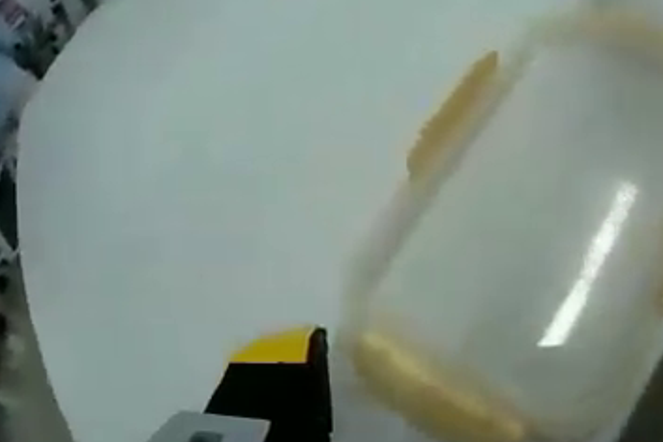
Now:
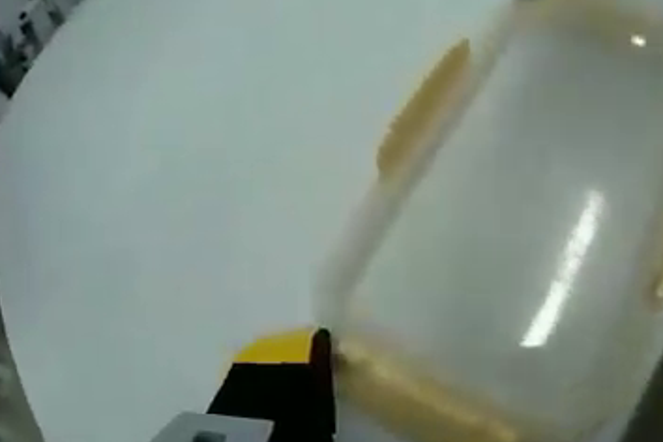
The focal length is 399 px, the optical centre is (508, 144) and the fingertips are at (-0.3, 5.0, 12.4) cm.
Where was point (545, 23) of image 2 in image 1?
[576, 33]
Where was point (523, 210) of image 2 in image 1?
[548, 212]
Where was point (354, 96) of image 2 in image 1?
[387, 98]
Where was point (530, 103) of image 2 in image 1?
[556, 111]
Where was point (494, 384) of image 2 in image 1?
[507, 378]
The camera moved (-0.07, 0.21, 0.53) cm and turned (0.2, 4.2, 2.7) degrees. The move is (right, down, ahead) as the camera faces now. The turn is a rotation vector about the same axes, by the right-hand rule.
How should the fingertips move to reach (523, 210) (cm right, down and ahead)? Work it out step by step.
Same point in image 1: (548, 212)
Lens distortion: small
Corrected for the turn = (548, 212) rotated by (-0.2, -4.2, -2.7) degrees = (522, 212)
Parallax in y = 212 − 210 = 2 px, too small to triangulate
Estimated depth ≈ 14.3 cm
Right of the camera = (x − centre x) × depth ÷ focal length = (523 − 508) × 14.3 ÷ 399 = 0.5 cm
Down from the camera = (y − centre y) × depth ÷ focal length = (210 − 144) × 14.3 ÷ 399 = 2.4 cm
Offset = (right, down, depth) − fingertips = (0.5, 2.4, 14.3) − (-0.3, 5.0, 12.4) = (0.8, -2.6, 1.9) cm
Between the fingers? no
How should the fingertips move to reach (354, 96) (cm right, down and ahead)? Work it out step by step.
Same point in image 1: (387, 98)
Lens distortion: small
Corrected for the turn = (387, 98) rotated by (-0.2, -4.2, -2.7) degrees = (352, 105)
Parallax in y = 105 − 96 = 9 px, too small to triangulate
Estimated depth ≈ 17.6 cm
Right of the camera ≈ -7.2 cm
Down from the camera ≈ -2.3 cm
Offset = (right, down, depth) − fingertips = (-7.2, -2.3, 17.6) − (-0.3, 5.0, 12.4) = (-6.9, -7.3, 5.2) cm
Between the fingers? no
